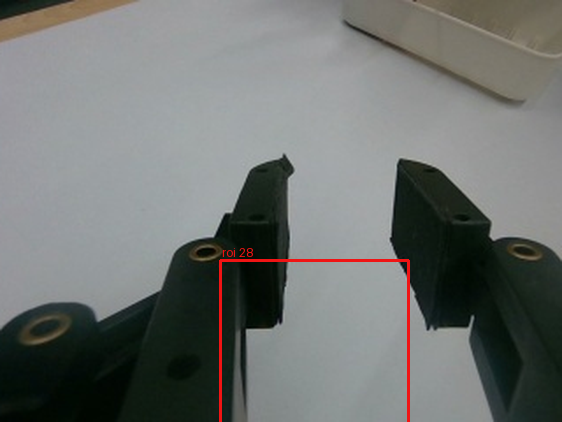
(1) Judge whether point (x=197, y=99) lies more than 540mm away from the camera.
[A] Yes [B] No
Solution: B
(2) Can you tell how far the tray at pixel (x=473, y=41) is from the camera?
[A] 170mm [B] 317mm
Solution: B
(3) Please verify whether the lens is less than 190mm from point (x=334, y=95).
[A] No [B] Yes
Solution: A
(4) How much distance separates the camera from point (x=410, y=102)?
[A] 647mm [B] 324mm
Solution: B
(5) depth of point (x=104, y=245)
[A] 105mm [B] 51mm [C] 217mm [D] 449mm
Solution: C
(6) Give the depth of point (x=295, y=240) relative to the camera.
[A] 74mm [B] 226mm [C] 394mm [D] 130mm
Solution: B
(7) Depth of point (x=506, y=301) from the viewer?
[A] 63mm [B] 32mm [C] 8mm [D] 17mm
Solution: A
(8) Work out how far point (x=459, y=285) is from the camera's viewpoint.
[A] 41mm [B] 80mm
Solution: B
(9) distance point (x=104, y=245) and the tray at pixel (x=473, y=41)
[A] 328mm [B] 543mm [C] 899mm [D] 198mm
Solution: A
